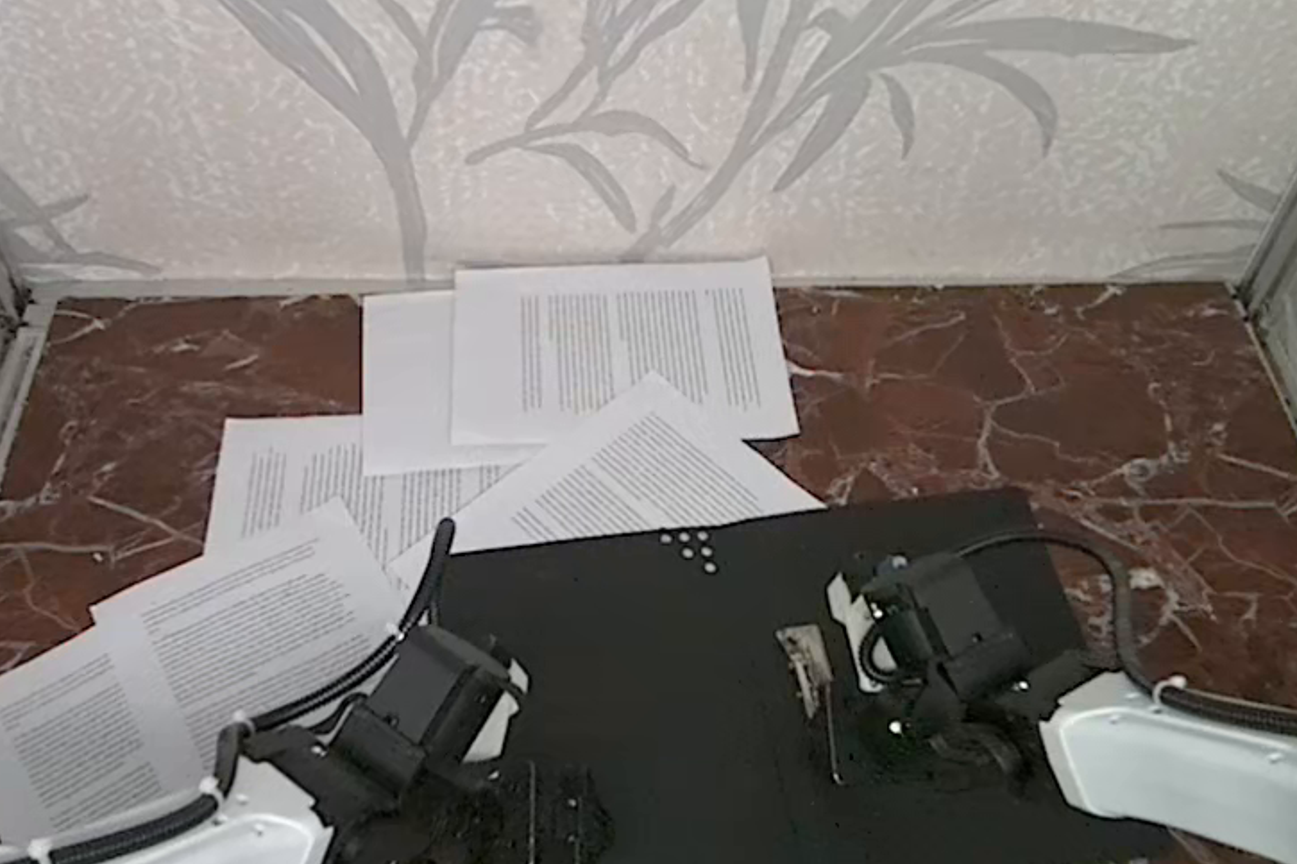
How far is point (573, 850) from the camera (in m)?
0.773
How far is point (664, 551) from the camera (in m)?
1.060
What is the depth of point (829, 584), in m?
0.914
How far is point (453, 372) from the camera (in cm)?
116.6
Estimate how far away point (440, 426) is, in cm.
112.7
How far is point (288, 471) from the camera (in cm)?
110.7
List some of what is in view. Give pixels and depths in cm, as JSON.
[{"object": "printed paper", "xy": [541, 351], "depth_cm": 119.1}]
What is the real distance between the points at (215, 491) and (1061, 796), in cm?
70.2
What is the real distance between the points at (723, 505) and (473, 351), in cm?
27.4
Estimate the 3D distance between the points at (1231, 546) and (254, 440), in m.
0.811
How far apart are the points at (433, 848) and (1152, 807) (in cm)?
37.8
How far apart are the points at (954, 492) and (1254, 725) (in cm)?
54.3
